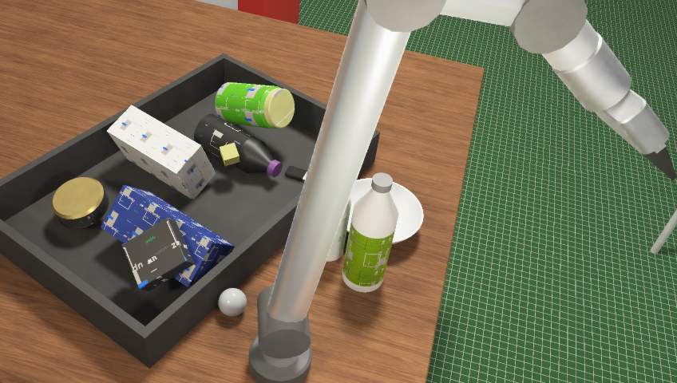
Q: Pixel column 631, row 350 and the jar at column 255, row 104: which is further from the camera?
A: Pixel column 631, row 350 is deeper.
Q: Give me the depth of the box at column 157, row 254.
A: I'd say 3.1 feet.
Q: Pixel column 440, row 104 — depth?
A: Roughly 4.9 feet from the viewpoint.
